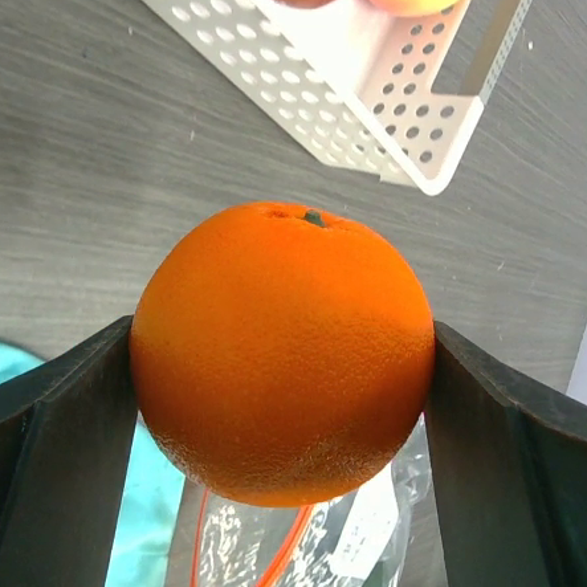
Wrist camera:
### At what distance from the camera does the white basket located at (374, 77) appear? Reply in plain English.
Depth: 0.332 m.

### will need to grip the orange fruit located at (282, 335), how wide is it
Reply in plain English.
Close to 0.068 m.

